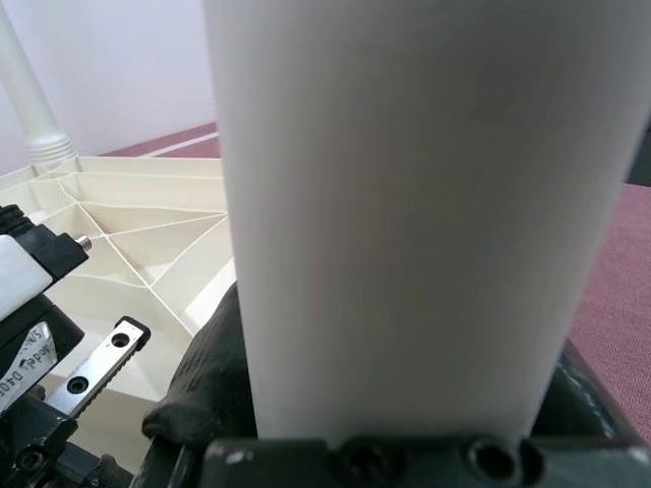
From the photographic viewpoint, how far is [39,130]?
46.0 cm

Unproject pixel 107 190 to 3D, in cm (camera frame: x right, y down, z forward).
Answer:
(-22.6, -5.0, 42.2)

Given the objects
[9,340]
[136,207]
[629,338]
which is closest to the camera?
[9,340]

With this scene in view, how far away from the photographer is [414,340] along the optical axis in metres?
0.059

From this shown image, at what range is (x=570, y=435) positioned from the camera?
0.219ft

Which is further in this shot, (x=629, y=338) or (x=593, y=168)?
(x=629, y=338)

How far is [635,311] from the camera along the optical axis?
0.236 metres

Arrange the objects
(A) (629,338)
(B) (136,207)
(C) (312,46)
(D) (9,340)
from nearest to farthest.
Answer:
1. (C) (312,46)
2. (D) (9,340)
3. (A) (629,338)
4. (B) (136,207)

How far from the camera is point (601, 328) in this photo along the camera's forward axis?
225mm

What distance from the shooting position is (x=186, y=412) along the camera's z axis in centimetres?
6.5

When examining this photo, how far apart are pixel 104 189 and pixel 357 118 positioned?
17.46 inches

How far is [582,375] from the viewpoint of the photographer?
7.1 centimetres

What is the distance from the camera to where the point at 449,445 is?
0.060m

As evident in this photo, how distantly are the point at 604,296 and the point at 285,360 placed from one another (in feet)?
0.827

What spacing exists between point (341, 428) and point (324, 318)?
0.021m

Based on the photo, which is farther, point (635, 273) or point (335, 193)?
point (635, 273)

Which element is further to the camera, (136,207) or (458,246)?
(136,207)

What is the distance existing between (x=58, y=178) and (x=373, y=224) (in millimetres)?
479

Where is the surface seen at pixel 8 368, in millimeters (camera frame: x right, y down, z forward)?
(-93, 38, 120)

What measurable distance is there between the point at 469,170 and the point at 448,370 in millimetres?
30

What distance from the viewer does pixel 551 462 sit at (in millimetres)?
55

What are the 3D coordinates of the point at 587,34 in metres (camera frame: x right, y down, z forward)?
(0.028, -0.022, 0.044)

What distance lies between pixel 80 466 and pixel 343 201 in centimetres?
13.3
